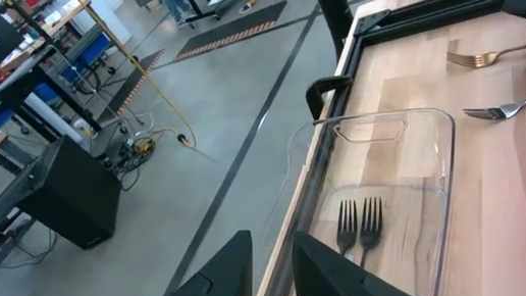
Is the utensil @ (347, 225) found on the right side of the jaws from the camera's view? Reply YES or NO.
YES
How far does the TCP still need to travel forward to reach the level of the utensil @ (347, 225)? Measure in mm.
I'd say 258 millimeters.
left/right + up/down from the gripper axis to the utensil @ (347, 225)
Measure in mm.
It's 114 millimeters right and 122 millimeters down in the gripper's frame.
